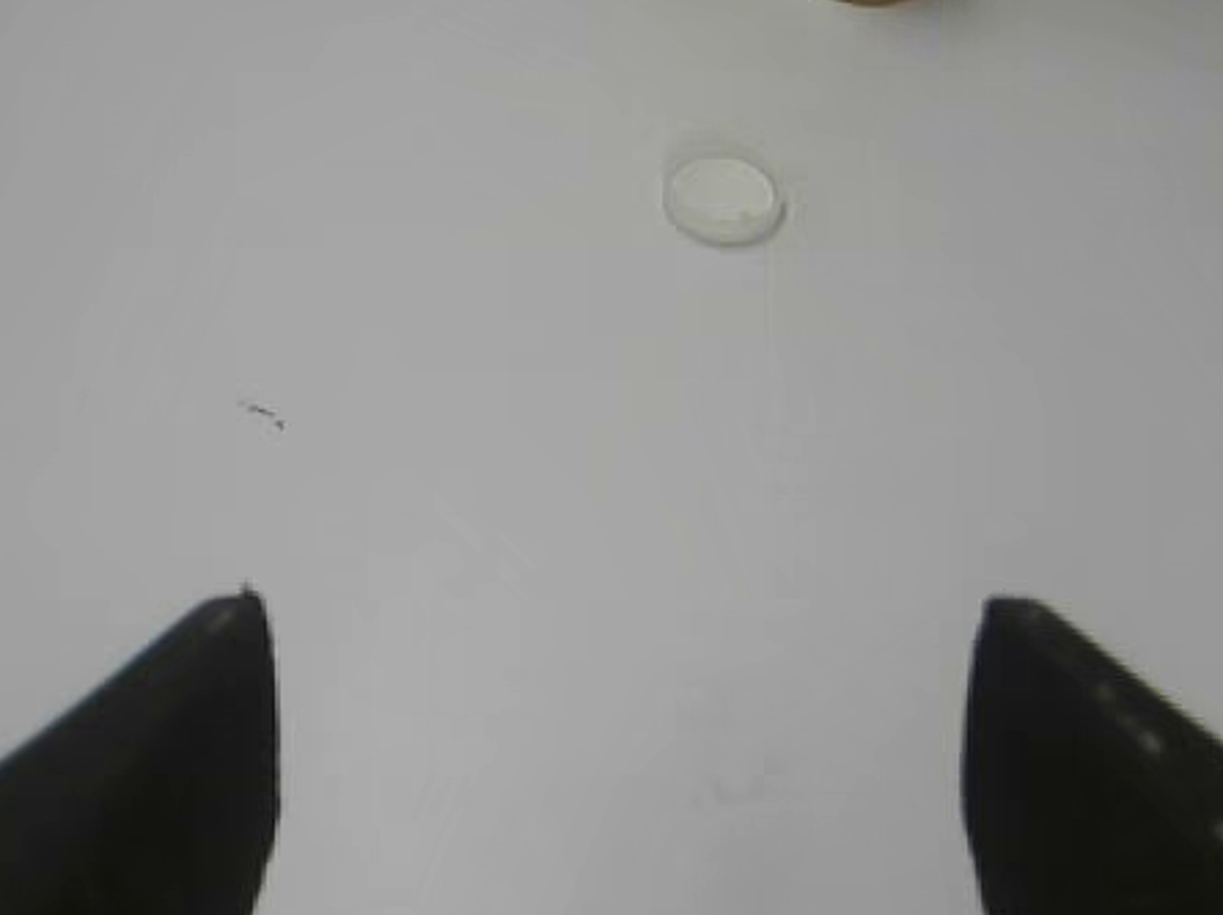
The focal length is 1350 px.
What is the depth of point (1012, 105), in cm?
47.4
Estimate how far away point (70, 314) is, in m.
0.392
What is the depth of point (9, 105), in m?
0.437
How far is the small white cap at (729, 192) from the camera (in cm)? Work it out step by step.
Real size ≈ 3.8 cm
Endpoints: (663, 192), (779, 192)
Size in pixels = 779 − 663 = 116 px
Distance from the camera = focal length × real size ÷ size in pixels = 1350 × 3.8 ÷ 116 = 44.2 cm
